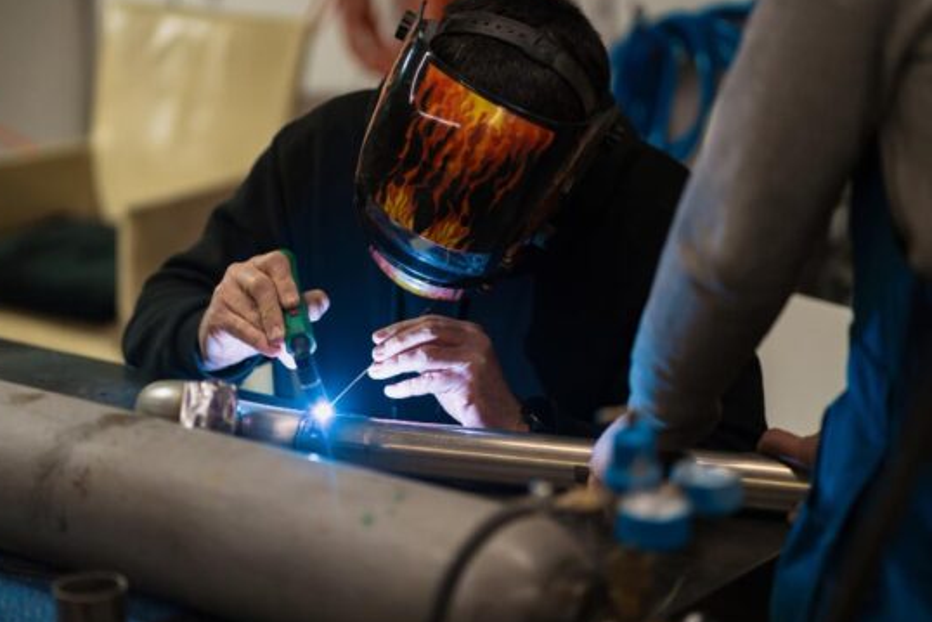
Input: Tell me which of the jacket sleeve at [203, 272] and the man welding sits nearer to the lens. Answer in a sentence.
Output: It's the man welding.
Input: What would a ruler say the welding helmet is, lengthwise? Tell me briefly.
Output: About 32 cm, I think.
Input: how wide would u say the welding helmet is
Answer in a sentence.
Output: I'd put it at 23 cm.
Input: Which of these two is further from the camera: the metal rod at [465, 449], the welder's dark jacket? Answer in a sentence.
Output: It would be the welder's dark jacket.
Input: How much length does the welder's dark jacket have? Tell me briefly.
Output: Maybe 75 cm.
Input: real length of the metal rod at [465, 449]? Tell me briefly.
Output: 71 cm end to end.
